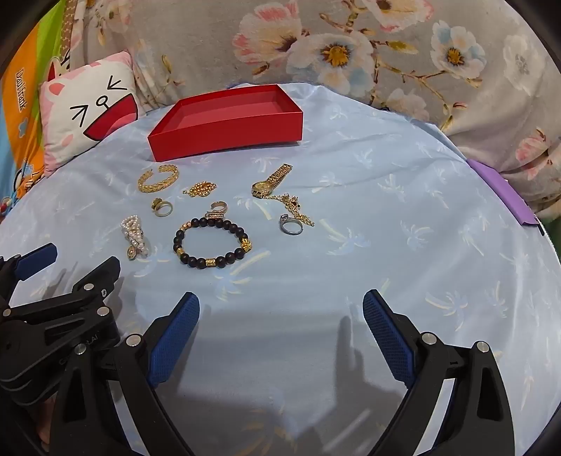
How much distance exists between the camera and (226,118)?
406mm

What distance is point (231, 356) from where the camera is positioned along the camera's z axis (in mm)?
115

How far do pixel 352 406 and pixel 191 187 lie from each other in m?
0.26

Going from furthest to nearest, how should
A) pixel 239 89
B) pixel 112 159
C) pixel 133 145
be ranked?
pixel 239 89 → pixel 133 145 → pixel 112 159

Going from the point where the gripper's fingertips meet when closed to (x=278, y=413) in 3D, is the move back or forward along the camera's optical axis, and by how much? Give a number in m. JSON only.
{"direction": "back", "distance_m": 0.038}

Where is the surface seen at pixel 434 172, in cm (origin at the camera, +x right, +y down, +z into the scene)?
(26.9, -11.2, 30.3)

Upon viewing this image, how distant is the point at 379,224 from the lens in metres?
0.20

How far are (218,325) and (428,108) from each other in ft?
2.10

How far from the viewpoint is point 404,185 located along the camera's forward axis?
257 millimetres

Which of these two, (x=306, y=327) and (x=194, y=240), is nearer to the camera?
(x=306, y=327)

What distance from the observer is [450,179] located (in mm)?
307

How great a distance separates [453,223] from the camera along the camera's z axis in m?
0.21

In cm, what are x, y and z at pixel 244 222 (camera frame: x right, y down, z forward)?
(-3.5, -1.2, 20.0)

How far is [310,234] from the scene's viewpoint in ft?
0.63

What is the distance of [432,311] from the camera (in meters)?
0.14

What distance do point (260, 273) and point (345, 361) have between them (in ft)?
0.29

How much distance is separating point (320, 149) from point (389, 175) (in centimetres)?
11.6

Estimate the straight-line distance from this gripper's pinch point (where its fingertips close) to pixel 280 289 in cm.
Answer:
2.2

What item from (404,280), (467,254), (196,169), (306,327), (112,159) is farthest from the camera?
(112,159)

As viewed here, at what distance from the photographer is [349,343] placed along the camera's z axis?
4.82 inches

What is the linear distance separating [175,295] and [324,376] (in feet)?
0.38

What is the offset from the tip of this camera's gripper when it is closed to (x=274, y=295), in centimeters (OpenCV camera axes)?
(-0.6, 0.6, 1.9)

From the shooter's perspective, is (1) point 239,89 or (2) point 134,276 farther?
(1) point 239,89

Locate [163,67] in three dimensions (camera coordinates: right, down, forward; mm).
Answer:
(-356, -506, 430)

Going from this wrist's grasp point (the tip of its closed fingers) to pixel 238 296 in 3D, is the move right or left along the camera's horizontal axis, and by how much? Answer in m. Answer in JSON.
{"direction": "left", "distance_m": 0.031}

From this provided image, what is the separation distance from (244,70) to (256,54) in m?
0.06
